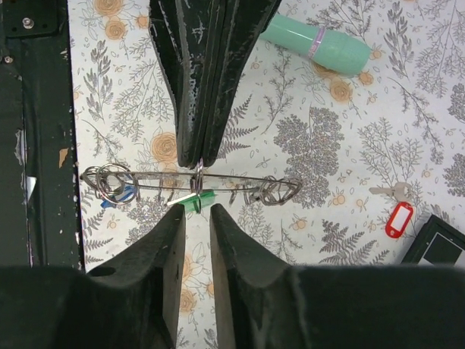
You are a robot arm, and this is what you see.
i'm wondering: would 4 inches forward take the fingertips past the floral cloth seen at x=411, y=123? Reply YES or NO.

NO

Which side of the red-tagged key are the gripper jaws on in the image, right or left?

left

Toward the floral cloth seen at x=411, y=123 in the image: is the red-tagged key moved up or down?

up

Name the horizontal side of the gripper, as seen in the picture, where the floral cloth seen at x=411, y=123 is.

right

